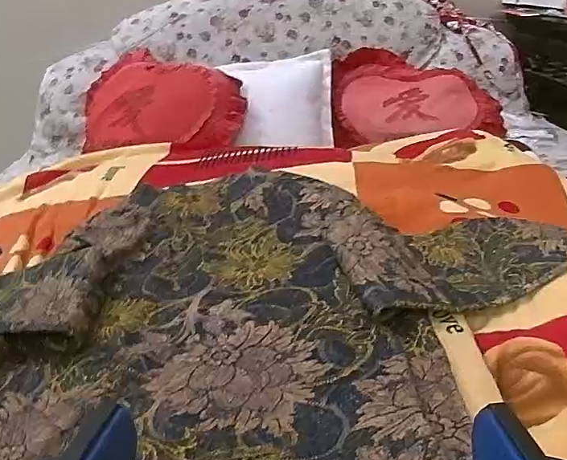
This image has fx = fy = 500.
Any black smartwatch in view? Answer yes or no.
no
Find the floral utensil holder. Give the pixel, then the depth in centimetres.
I can't find the floral utensil holder in this picture.
